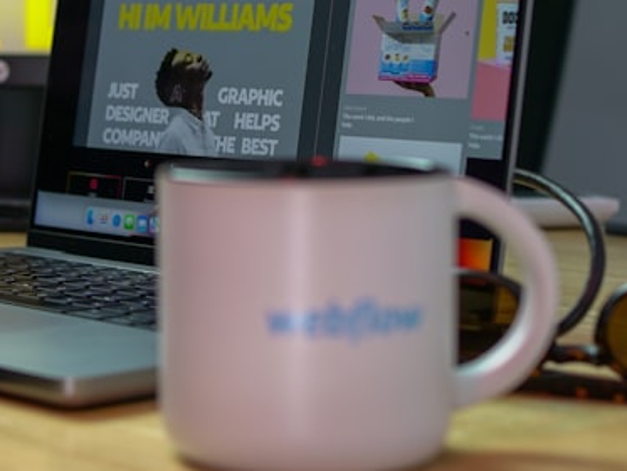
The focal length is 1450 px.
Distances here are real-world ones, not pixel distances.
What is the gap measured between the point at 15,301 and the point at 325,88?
0.61 feet

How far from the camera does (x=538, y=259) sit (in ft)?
1.45

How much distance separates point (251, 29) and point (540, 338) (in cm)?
35

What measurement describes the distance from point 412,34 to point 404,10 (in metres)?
0.01

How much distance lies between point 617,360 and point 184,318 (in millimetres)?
198

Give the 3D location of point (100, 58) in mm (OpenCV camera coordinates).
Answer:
(-121, -100, 813)

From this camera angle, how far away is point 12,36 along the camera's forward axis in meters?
1.15

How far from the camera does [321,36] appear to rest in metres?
0.72

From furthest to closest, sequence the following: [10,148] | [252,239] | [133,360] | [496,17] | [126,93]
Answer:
[10,148]
[126,93]
[496,17]
[133,360]
[252,239]

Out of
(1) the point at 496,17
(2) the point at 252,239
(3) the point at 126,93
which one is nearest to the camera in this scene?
(2) the point at 252,239

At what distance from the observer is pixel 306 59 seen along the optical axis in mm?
728

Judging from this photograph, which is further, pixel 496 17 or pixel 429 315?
pixel 496 17

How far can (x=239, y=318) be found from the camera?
0.41 meters

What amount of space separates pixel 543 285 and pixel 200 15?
378 millimetres

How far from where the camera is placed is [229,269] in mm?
414

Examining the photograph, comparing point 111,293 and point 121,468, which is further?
point 111,293

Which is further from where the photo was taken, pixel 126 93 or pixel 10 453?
pixel 126 93

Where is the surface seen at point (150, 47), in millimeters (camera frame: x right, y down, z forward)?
(-90, -103, 790)

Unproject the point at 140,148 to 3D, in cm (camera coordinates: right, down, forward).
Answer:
(-9, -5, 79)

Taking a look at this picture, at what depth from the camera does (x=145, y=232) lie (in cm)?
78

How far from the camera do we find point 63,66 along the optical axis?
0.83 m

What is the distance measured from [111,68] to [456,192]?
0.41 meters

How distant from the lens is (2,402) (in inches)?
20.8
